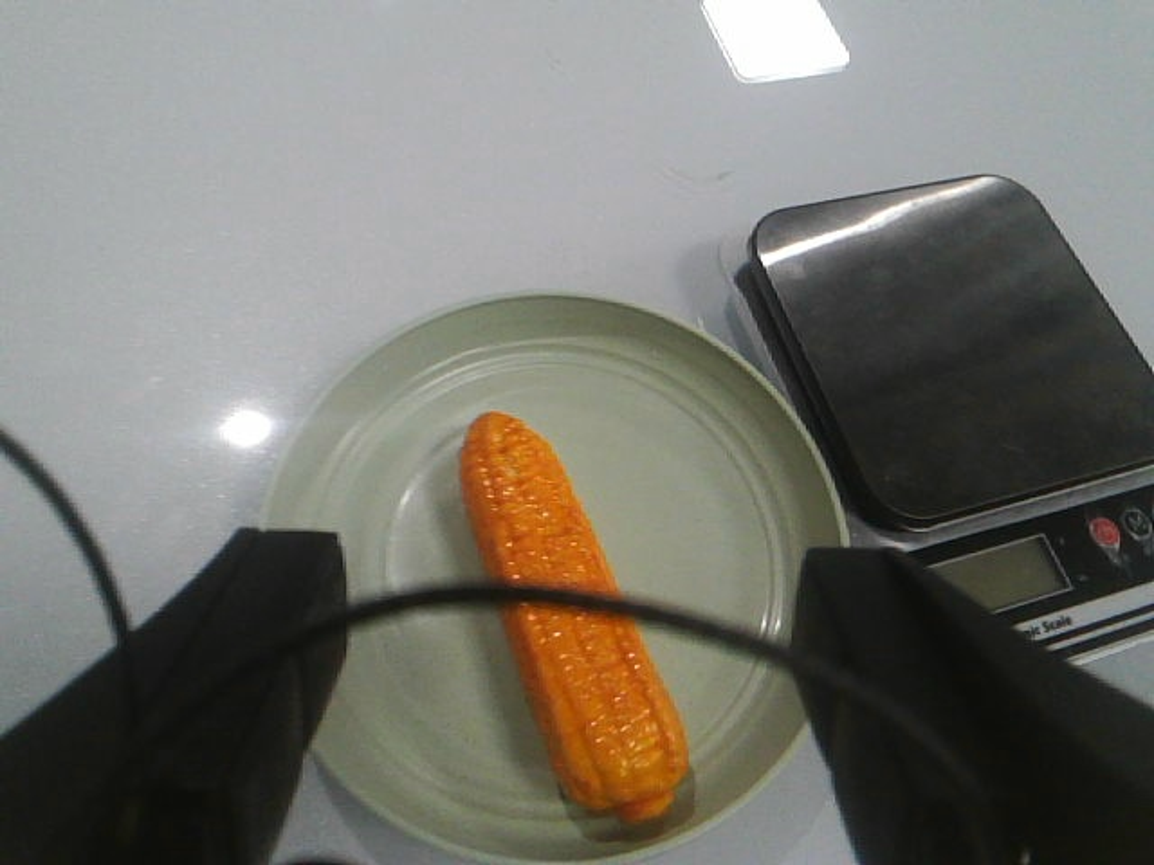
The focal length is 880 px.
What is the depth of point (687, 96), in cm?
45.3
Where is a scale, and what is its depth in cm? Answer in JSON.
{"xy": [967, 382], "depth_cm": 33.6}
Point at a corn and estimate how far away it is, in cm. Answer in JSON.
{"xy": [599, 698], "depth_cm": 25.7}
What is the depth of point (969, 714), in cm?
7.9
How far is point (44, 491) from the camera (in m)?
0.317
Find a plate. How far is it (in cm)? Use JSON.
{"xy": [698, 476], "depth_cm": 33.7}
